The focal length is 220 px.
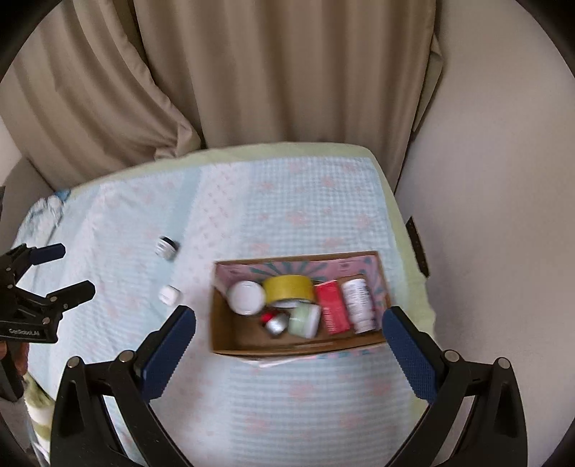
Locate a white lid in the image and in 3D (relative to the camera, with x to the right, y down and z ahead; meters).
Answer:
(246, 297), at (-0.077, 0.105, 0.407)

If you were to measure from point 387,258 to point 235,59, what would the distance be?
0.747m

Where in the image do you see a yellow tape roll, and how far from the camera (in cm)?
(289, 287), 38.2 cm

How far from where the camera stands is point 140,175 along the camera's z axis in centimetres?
72.9

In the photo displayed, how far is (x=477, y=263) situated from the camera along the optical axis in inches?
15.91

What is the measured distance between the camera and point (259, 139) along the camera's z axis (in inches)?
31.67

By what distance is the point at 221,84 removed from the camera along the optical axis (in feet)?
1.932

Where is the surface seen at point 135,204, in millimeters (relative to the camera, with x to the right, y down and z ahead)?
(-540, -133, 643)

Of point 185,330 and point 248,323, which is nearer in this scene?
point 185,330

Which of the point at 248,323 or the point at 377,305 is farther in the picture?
the point at 248,323

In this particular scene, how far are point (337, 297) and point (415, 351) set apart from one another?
348 mm

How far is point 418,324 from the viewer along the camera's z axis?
0.409m

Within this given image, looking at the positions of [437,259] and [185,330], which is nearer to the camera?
[185,330]

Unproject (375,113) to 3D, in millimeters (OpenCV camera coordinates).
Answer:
(323, -471, 663)

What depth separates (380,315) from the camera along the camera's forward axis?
369 millimetres

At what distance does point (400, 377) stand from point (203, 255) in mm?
533

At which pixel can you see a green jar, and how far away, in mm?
[306,320], 369 mm

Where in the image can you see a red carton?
[332, 309]

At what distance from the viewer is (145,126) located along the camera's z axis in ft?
2.136

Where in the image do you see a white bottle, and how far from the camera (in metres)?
[358,304], 0.390 metres

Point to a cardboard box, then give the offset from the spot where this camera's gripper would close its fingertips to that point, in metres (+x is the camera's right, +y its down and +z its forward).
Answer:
[230, 323], offset (-0.115, 0.127, 0.283)

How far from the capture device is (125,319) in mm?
438

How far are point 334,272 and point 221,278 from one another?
0.737ft
